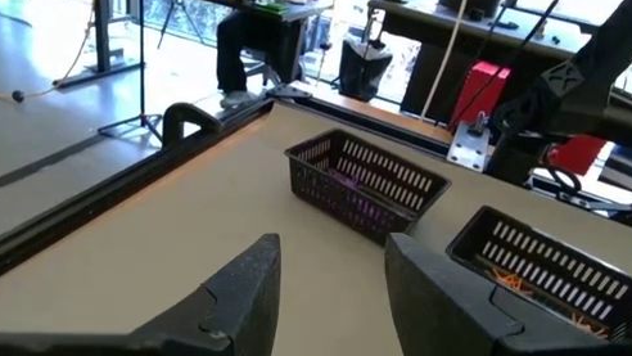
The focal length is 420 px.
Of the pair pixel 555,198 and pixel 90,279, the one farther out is pixel 555,198.
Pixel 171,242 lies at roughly thirty-seven centimetres from the camera.
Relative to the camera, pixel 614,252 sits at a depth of fifty-one centimetres.
